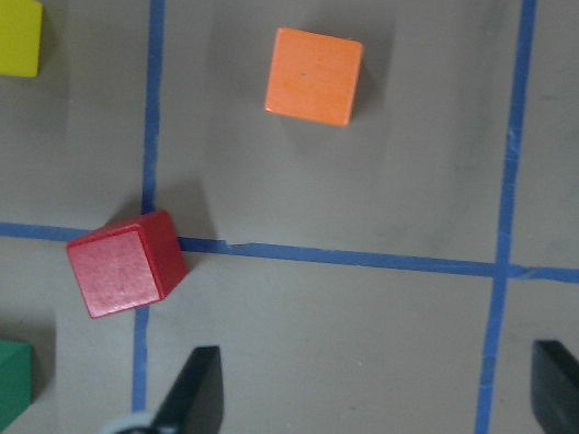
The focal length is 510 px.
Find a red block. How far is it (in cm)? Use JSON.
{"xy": [127, 264], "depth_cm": 30.4}
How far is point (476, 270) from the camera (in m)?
0.353
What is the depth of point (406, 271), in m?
0.353
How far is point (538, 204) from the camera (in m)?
0.347
